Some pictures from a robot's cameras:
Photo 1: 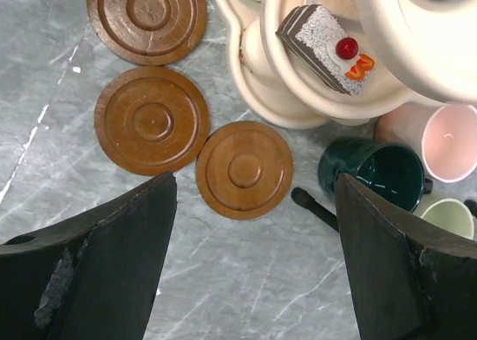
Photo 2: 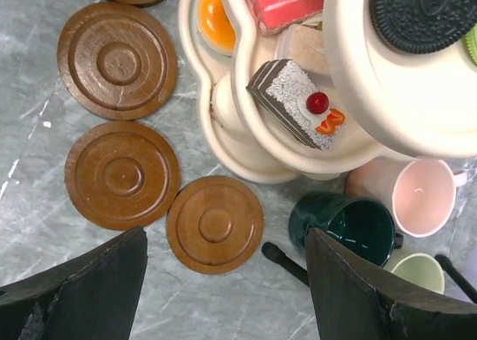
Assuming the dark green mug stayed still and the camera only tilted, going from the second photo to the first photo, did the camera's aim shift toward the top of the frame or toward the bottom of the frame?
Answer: toward the bottom of the frame
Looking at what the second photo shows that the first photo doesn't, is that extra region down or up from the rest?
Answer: up
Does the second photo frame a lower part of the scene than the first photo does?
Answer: no
